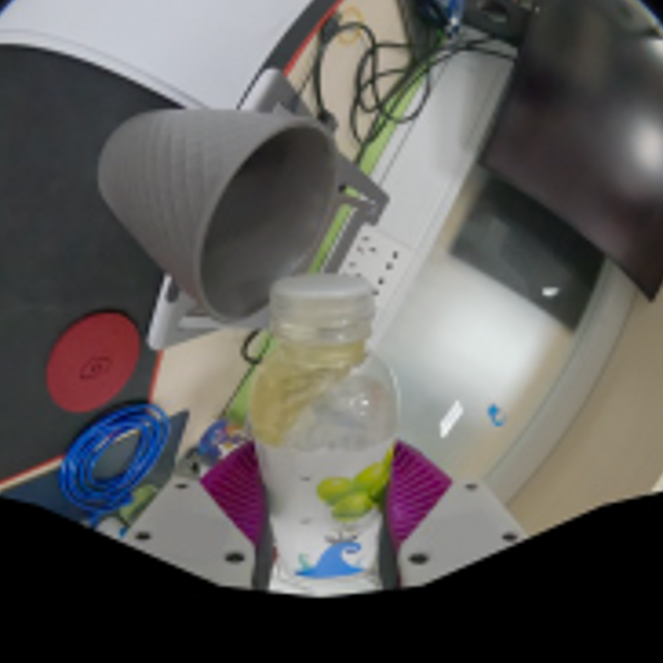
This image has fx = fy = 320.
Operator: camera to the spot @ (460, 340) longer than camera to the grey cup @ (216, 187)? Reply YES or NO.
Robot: YES
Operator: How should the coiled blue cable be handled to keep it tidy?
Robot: Lift the whole coil together, without pulling a loop
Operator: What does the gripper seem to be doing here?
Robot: Holding a bottle near a cup
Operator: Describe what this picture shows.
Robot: A gripper with purple pads holds a clear bottle with green fruit on its label in front of a tilted grey cup, with a red disc, a coiled blue cable and a dark screen around them.
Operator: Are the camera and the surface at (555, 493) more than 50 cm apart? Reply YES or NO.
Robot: NO
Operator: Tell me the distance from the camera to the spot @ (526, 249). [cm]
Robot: 36.0
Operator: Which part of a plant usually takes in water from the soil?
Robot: The roots
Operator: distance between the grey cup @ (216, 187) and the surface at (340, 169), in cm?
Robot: 21.2
